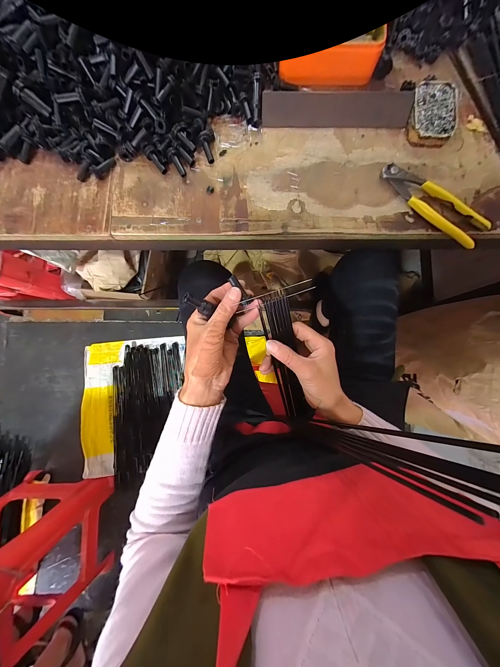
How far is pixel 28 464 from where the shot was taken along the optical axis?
992 millimetres

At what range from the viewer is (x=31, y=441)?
1.014 meters

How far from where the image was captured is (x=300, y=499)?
0.221m

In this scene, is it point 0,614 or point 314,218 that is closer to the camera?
point 314,218

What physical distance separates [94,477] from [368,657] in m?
1.152

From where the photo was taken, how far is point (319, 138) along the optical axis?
365 mm

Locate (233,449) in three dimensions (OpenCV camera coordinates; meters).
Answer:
(-0.029, 0.200, 0.412)

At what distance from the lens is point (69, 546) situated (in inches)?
38.38

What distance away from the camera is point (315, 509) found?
0.209 metres

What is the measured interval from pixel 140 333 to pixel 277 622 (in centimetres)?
108.4

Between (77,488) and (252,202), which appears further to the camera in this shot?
(77,488)

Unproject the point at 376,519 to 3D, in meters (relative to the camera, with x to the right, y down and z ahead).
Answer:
(0.102, 0.149, 0.191)

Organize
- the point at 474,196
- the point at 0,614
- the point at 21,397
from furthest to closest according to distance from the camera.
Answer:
the point at 21,397, the point at 0,614, the point at 474,196

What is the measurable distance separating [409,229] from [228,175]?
0.920 ft

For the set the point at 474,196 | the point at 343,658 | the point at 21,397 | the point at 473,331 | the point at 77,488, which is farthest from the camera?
the point at 21,397

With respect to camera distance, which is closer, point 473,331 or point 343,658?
point 343,658

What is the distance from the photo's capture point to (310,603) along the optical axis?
0.535 ft

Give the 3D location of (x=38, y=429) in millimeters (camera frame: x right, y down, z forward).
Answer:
(-897, 405, 1006)

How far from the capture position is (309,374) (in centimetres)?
28.9

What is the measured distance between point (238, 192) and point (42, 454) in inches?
51.38

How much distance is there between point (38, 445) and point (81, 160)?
117.5 cm

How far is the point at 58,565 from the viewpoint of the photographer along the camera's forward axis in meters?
0.955

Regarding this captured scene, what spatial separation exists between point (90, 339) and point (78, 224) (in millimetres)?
880
